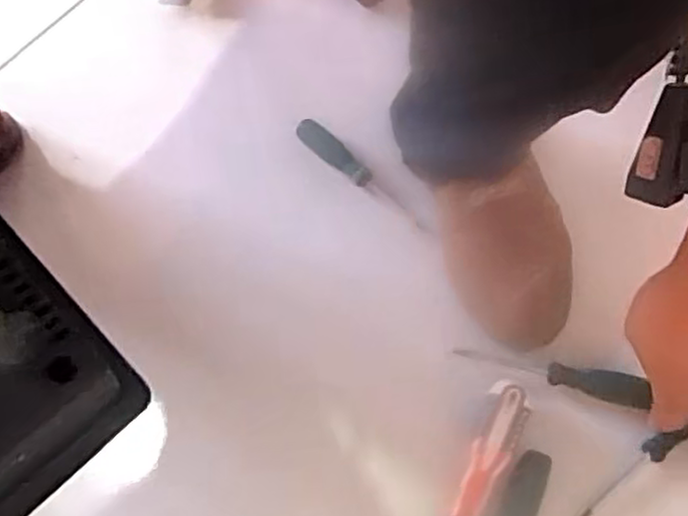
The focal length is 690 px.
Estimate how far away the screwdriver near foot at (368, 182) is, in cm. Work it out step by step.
Endpoints: (297, 123), (426, 226)
Actual size: about 15.0 cm
Apparent size = sqrt((426 - 297)^2 + (226 - 123)^2) = 165 px
Distance = focal length * actual size / apparent size = 690 * 15.0 / 165 = 62.7 cm
